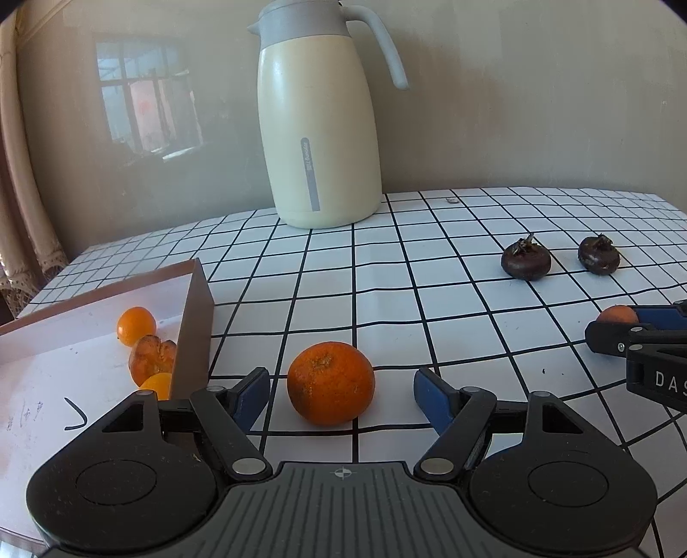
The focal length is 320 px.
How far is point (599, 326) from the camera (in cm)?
14.5
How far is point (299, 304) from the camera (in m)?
0.25
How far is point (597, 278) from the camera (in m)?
0.22
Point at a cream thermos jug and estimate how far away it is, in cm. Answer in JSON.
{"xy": [320, 129], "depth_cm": 29.1}
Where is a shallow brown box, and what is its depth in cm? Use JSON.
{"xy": [196, 335], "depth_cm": 18.7}
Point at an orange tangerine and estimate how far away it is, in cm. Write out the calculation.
Location: (329, 383)
Endpoints: (287, 391), (374, 376)
Span in the image = √((374 − 287)² + (391 − 376)²) = 88 px
Physical span ≈ 4.2 cm
Distance from the camera = focal length × physical span / span in the image = 320 × 4.2 / 88 = 15.3 cm
